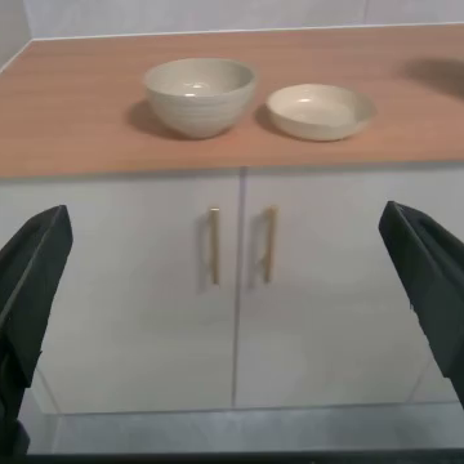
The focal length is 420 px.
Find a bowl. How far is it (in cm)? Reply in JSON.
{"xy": [188, 108], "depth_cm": 48.3}
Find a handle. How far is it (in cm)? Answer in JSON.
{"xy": [271, 212], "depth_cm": 57.4}
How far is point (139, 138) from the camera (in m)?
0.54
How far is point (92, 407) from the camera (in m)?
0.95
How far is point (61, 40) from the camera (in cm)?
94.8
